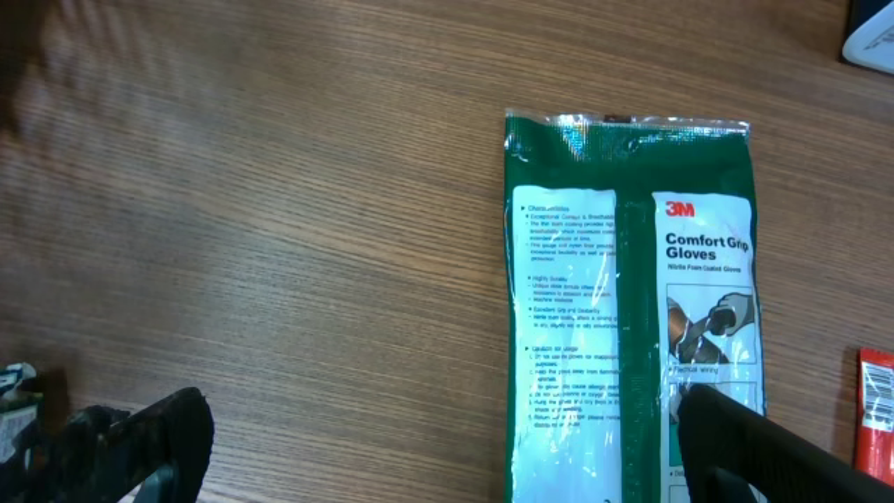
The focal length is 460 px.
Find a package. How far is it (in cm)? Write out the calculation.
Pixel: (632, 217)
Edges: (512, 307), (758, 306)
Size in pixels = sqrt((758 - 512)^2 + (307 - 306)^2) = 246 px
Real size: about 12.7 cm
Distance from the camera = focal length * real size / size in pixels = 460 * 12.7 / 246 = 23.7 cm
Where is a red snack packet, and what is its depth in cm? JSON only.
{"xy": [873, 461], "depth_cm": 22.8}
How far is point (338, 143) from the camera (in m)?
0.24
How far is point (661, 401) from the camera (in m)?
0.22
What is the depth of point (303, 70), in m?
0.24
